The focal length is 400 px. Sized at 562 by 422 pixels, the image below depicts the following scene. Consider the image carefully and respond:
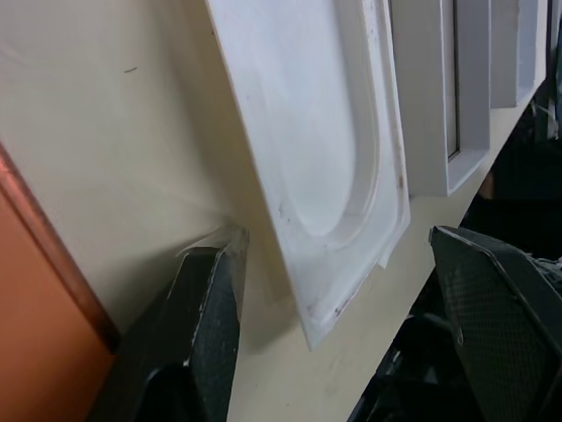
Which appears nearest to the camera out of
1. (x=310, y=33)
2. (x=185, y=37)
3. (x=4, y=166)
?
(x=4, y=166)

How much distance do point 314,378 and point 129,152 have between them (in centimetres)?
10.1

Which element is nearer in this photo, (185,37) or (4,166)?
(4,166)

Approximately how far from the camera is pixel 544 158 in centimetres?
90.4

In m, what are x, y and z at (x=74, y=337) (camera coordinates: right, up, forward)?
(-0.037, -0.022, 0.071)

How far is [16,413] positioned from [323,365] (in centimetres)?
10.1

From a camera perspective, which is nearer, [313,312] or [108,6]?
[108,6]

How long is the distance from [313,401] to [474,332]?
0.08 meters

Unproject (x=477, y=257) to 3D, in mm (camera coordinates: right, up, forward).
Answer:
(39, -9, 78)

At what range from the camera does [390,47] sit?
141 mm

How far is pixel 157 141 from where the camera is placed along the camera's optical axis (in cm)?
8.5

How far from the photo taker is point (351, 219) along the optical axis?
13.7cm

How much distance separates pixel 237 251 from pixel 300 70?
0.06m

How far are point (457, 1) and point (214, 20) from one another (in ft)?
0.65

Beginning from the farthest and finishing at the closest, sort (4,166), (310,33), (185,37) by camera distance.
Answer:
(310,33)
(185,37)
(4,166)

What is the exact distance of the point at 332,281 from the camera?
12.1 centimetres

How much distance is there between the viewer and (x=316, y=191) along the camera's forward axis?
124 millimetres

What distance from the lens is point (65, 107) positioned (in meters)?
0.07

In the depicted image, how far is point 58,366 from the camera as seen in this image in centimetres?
6.9

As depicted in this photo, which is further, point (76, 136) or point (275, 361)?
point (275, 361)

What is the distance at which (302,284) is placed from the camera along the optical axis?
107mm

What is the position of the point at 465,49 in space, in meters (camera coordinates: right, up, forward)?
(0.110, 0.097, 0.231)

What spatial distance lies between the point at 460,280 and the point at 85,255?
0.08 meters
